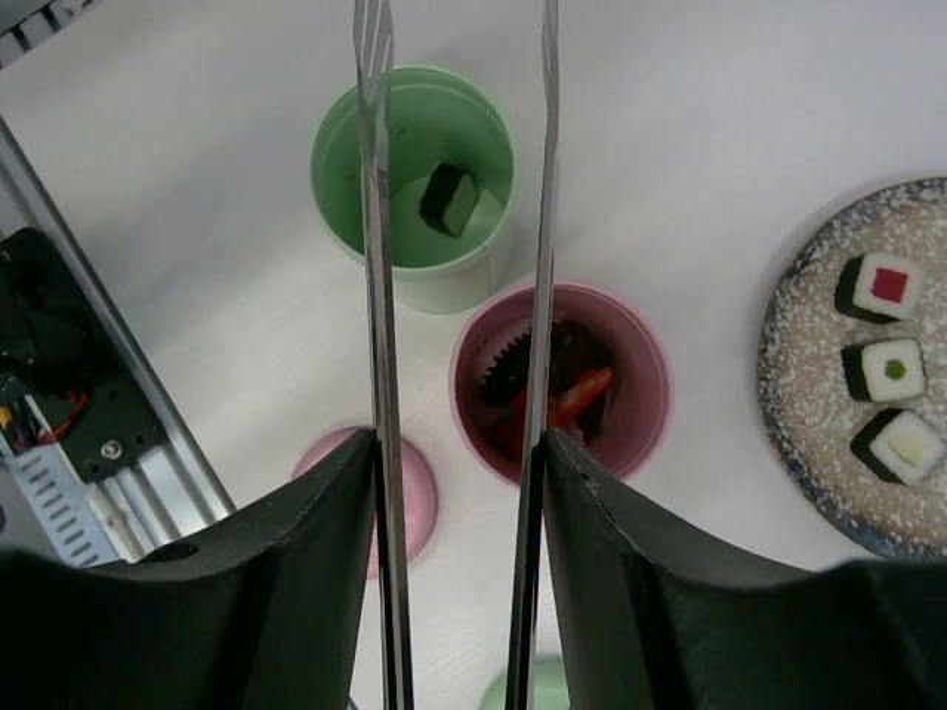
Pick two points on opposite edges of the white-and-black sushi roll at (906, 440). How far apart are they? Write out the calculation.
Physical size: about 4.6 cm
Endpoints: (875, 472), (925, 422)
Size in pixels = sqrt((925 - 875)^2 + (472 - 422)^2) = 71 px
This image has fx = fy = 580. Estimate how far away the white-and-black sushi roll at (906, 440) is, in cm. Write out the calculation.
Depth = focal length * physical size / size in pixels = 580 * 4.6 / 71 = 37.6 cm
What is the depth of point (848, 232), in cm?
40.4
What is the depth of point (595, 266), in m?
0.426
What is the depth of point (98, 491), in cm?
43.2
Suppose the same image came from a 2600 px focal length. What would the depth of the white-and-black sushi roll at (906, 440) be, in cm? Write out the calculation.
Depth = focal length * physical size / size in pixels = 2600 * 4.6 / 71 = 168.5 cm
